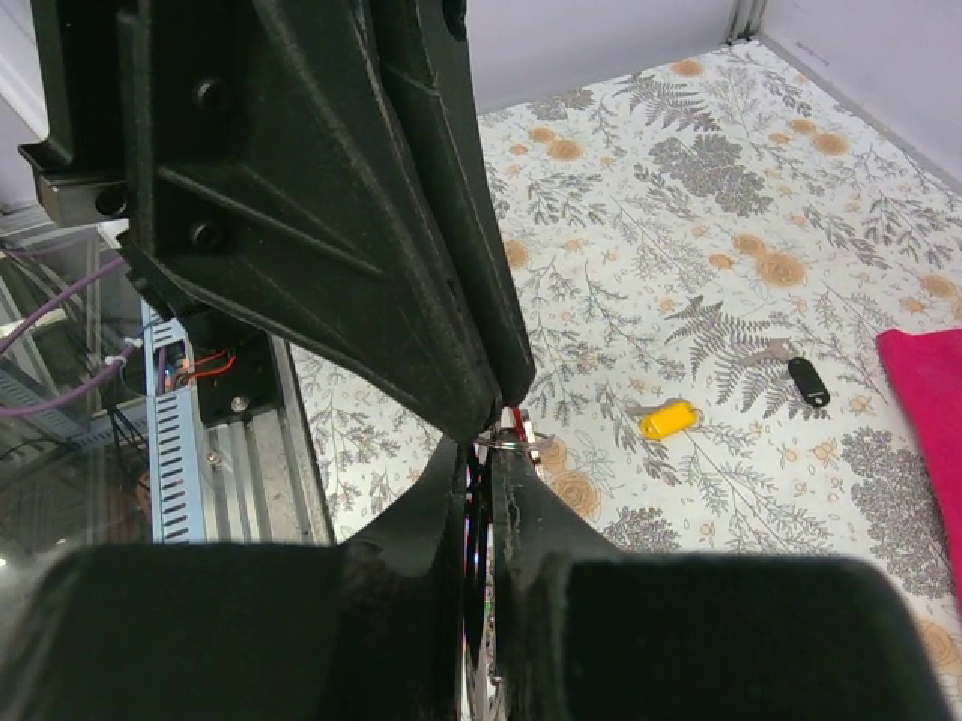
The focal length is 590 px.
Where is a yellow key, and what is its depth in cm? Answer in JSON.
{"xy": [665, 416], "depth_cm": 48.1}
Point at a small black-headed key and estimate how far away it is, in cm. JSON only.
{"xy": [804, 383], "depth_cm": 49.2}
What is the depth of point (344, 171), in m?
0.103
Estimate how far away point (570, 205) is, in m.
0.637
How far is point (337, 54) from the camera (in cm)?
9.5
